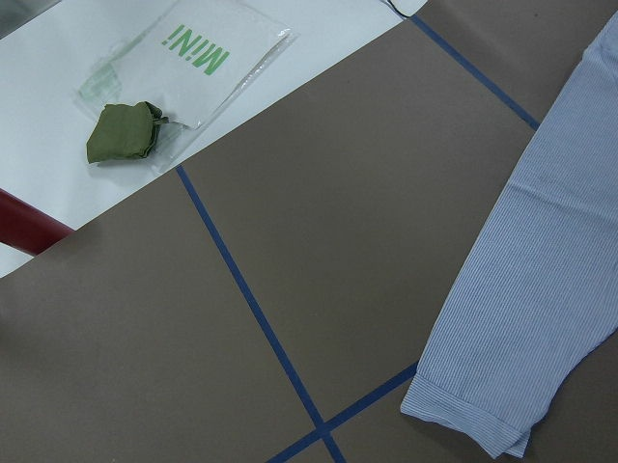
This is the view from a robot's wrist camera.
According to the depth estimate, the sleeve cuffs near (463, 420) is 43cm from the camera.
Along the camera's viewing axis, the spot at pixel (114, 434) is 51cm out.
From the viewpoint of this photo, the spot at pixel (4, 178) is 84cm away.
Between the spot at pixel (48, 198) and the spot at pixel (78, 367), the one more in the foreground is the spot at pixel (78, 367).
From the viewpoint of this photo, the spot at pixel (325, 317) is 51cm away.
